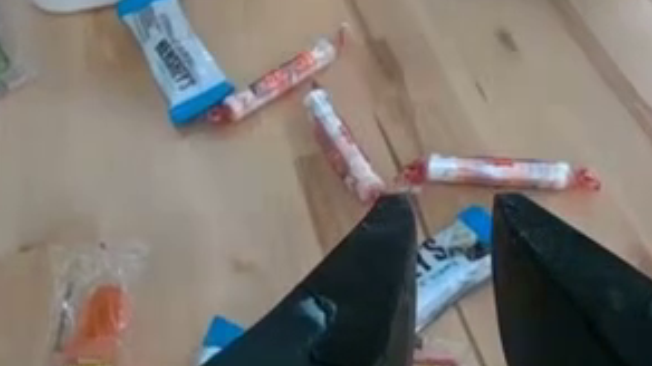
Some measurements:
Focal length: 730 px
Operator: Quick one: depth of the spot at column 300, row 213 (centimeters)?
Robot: 32.3 cm, roughly.
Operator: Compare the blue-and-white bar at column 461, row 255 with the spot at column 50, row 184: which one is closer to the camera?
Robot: The blue-and-white bar at column 461, row 255, I think.
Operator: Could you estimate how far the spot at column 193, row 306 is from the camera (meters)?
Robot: Somewhere near 0.300 m.
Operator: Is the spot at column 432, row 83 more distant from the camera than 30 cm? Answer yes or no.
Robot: Yes
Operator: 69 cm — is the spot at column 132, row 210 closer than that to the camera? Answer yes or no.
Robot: Yes
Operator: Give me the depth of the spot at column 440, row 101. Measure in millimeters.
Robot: I'd estimate 356 mm.
